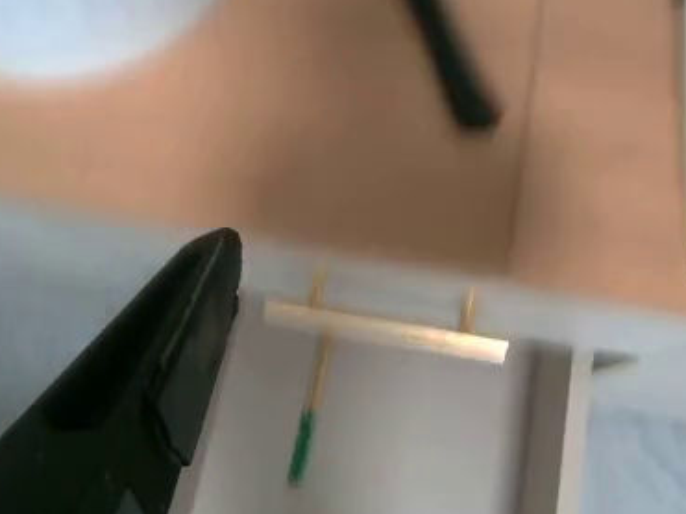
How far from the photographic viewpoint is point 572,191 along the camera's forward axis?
248 millimetres

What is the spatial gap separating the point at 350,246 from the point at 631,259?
0.381 ft

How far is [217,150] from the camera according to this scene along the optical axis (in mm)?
266

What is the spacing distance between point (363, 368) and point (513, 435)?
0.174 meters

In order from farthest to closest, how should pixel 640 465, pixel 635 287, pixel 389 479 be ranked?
pixel 640 465 > pixel 389 479 > pixel 635 287

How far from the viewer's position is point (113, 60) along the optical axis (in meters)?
0.279

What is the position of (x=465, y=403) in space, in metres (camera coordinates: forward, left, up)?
(0.632, -0.131, -0.157)

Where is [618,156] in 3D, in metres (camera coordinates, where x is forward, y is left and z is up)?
(0.251, -0.121, 0.044)

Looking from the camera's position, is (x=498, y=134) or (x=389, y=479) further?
(x=389, y=479)

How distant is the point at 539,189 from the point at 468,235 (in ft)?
0.123

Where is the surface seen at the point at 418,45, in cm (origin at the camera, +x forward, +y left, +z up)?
(27.6, -3.5, 9.7)

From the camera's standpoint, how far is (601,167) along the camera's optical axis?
250 mm

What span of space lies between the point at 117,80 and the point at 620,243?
0.748 ft

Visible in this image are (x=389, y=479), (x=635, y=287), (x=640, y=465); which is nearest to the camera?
(x=635, y=287)

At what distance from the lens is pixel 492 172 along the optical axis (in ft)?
0.833

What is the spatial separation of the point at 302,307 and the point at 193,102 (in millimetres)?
147

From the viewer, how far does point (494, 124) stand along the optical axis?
0.261 metres

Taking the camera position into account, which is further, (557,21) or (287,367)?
(287,367)

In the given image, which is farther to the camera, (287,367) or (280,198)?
(287,367)

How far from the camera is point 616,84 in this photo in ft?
0.861

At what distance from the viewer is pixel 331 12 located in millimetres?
285

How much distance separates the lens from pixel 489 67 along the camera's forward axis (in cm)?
27.1

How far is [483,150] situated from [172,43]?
0.148 m
